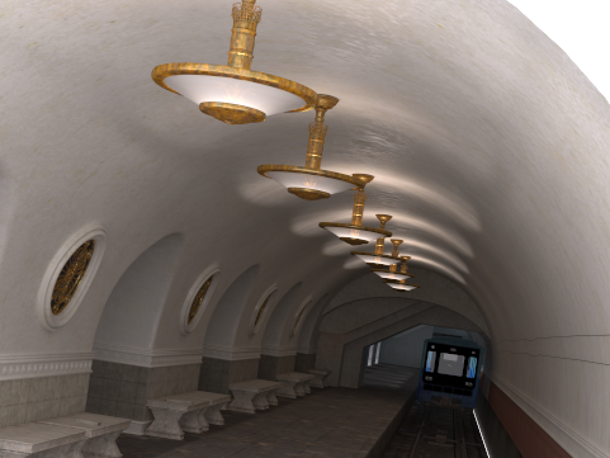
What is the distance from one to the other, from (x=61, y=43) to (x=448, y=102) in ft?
9.56

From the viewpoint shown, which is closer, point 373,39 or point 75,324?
point 373,39

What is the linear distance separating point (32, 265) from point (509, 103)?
5.40m

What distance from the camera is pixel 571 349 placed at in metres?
11.6

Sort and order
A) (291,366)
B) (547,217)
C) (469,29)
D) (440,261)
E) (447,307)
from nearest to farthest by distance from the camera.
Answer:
1. (469,29)
2. (547,217)
3. (440,261)
4. (291,366)
5. (447,307)

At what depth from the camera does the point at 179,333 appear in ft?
57.4

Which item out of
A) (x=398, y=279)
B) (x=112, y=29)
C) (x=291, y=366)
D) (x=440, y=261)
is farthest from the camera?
(x=291, y=366)

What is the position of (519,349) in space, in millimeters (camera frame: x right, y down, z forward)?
(3945, 2212, 20491)

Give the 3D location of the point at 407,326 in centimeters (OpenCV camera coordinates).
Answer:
(336, 319, 3652)

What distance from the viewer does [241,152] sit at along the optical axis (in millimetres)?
12866

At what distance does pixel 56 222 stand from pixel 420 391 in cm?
3043

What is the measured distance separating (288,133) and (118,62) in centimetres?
396

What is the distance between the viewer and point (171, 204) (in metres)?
13.4

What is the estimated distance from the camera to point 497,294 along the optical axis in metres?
21.5

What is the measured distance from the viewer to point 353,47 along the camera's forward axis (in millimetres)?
8366

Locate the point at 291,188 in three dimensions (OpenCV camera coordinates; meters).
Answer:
(-0.13, -0.37, 10.31)

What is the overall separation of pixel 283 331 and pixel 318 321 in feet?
21.3

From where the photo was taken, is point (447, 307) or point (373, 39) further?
point (447, 307)

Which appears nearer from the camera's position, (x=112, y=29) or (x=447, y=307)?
(x=112, y=29)

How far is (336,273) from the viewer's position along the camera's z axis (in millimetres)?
29918

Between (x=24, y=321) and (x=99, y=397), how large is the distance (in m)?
5.21

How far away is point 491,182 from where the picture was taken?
10813 mm

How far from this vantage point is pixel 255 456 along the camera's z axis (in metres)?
15.4
